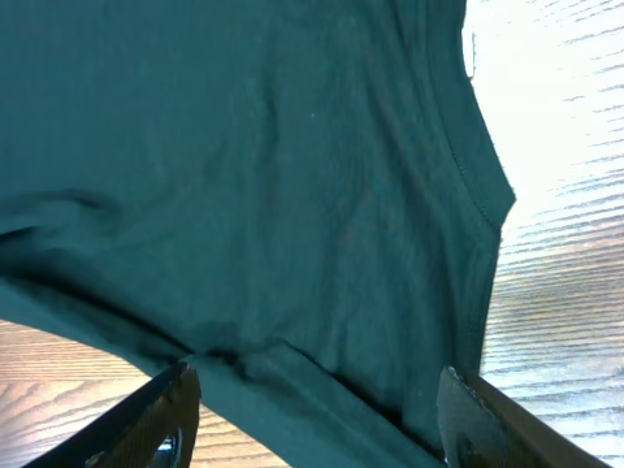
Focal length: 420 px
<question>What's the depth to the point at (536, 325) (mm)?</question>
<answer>221 millimetres</answer>
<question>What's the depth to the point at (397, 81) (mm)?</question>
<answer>237 millimetres</answer>
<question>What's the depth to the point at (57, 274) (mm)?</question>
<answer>381 millimetres</answer>
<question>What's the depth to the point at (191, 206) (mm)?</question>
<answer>311 millimetres</answer>
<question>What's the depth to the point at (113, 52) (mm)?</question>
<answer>331 millimetres</answer>
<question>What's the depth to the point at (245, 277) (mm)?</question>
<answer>297 millimetres</answer>
